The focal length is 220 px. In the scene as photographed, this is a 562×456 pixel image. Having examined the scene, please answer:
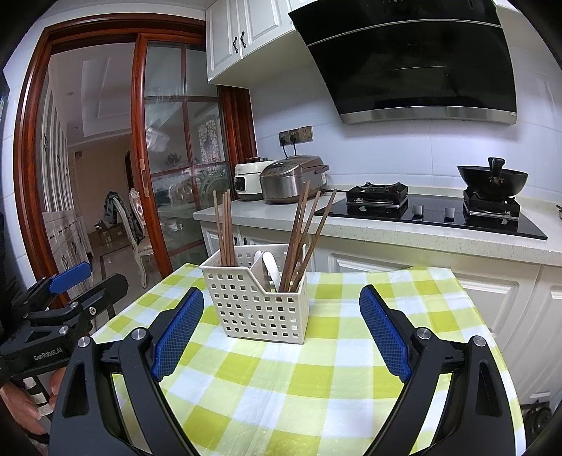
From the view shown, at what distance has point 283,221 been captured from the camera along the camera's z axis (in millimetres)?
730

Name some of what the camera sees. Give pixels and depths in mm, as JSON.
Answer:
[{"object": "table", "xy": [351, 386], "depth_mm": 223}]

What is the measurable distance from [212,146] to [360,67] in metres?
1.097

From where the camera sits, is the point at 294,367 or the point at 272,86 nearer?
the point at 294,367

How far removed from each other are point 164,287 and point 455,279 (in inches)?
29.99

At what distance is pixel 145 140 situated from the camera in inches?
38.44

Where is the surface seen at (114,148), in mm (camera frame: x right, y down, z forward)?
(-3958, -1959, 3680)

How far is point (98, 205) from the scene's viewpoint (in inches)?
143.23

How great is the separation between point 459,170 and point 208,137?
4.814 ft

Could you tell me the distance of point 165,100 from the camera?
1.044 m

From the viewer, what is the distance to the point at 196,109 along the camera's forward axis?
48.56 inches

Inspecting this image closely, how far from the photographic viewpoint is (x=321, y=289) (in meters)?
0.465

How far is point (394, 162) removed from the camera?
93.8 cm

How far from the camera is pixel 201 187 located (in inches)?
54.30

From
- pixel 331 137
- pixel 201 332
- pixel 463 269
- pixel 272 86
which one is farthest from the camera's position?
pixel 272 86

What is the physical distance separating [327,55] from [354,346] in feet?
3.402

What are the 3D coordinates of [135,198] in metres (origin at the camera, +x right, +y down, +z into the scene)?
(-2.202, -0.509, 2.671)

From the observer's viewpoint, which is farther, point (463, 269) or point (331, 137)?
point (331, 137)
